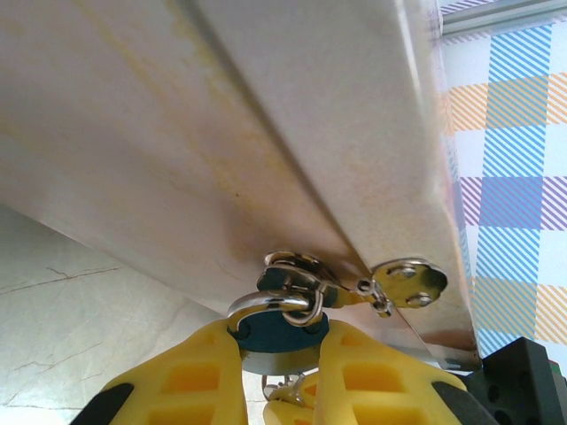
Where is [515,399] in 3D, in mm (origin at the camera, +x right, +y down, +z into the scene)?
(83, 65, 121)

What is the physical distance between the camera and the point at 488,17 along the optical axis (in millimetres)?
620

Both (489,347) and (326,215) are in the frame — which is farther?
(489,347)

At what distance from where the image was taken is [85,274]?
4.78 inches

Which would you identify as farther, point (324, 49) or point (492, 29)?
point (492, 29)

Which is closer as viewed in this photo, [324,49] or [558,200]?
[324,49]

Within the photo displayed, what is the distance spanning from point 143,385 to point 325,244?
0.042 metres

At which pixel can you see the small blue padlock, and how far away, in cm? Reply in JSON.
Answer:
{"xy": [279, 334], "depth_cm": 8.1}

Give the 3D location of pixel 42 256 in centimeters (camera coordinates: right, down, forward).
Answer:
(-7.5, 1.4, 11.0)

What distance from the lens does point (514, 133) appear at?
60.2 centimetres

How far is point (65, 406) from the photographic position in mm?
118

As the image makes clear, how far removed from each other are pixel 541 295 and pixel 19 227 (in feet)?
2.244

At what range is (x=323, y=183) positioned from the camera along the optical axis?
52 mm

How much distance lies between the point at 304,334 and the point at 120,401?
41mm

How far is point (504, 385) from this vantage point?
127 millimetres

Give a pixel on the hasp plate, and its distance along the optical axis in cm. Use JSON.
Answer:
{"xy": [409, 282], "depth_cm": 6.9}

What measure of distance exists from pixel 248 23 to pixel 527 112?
0.725 m

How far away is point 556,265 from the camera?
0.546 metres

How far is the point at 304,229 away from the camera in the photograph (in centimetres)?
6.5
